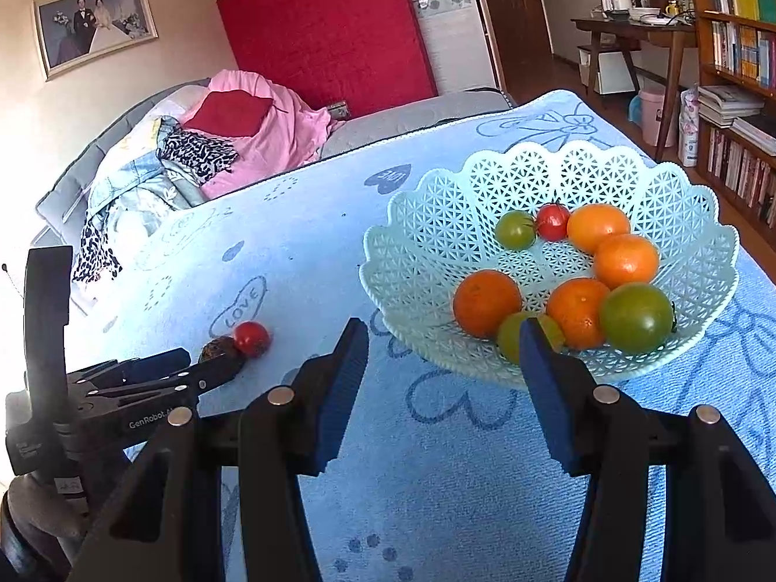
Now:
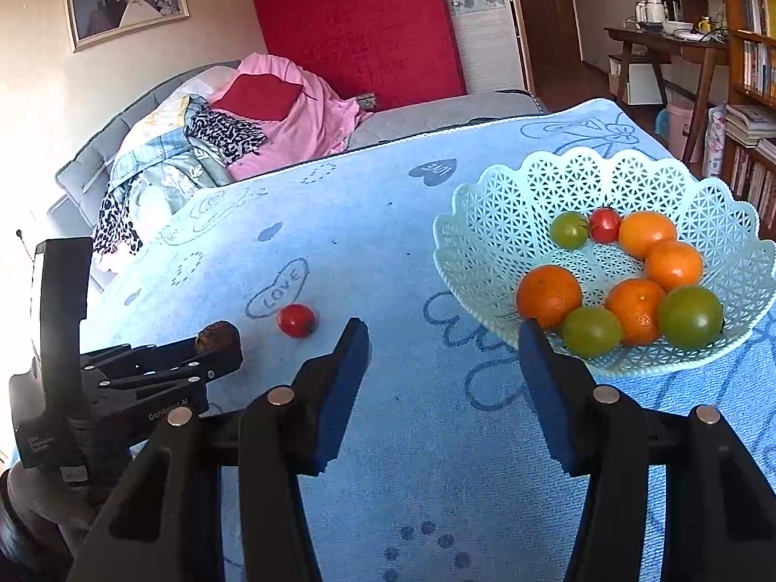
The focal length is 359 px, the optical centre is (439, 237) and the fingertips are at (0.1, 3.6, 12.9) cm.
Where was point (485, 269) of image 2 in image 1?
[424, 278]
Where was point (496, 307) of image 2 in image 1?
[433, 316]
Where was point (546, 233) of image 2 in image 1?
[492, 235]
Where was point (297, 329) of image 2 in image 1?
[252, 348]
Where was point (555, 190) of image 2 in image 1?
[500, 189]
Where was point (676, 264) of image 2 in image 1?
[627, 258]
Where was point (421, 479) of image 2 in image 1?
[365, 492]
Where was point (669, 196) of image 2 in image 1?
[622, 186]
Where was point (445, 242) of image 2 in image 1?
[378, 253]
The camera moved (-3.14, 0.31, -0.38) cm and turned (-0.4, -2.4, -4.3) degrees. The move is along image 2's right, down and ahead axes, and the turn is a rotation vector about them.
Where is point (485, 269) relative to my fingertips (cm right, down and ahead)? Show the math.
Same point in image 1: (424, 278)
Lens distortion: small
Corrected for the turn = (424, 278) rotated by (0.4, 2.4, 4.3) degrees = (436, 275)
Disparity in x = 436 - 485 = -49 px
Pixels from centre = 436 - 439 = -3 px
Depth = (focal length · move right - pixels from centre · move ahead) / disparity = (359 · (-3.14) - (-3) · (-0.38)) / (-49) = (-1127.26 - 1.14) / (-49) = -1128.4 / (-49) = 23.0 cm
Right of the camera = (x - centre x) · depth / focal length = (485 - 439) · 23.0 / 359 = 2.9 cm
Down from the camera = (y - centre y) · depth / focal length = (269 - 237) · 23.0 / 359 = 2.1 cm
From the fingertips = (right, down, depth) - fingertips = (2.9, 2.1, 23.0) - (0.1, 3.6, 12.9) = (2.8, -1.5, 10.1) cm
Between the fingers? no
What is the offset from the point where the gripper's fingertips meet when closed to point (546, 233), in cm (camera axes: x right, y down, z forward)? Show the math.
Same point in image 1: (492, 235)
Lens distortion: too large to triangulate
Depth ≈ 27.1 cm
Right of the camera ≈ 8.3 cm
Down from the camera ≈ -0.3 cm
From the fingertips = (right, down, depth) - fingertips = (8.3, -0.3, 27.1) - (0.1, 3.6, 12.9) = (8.2, -3.9, 14.2) cm
Between the fingers? no
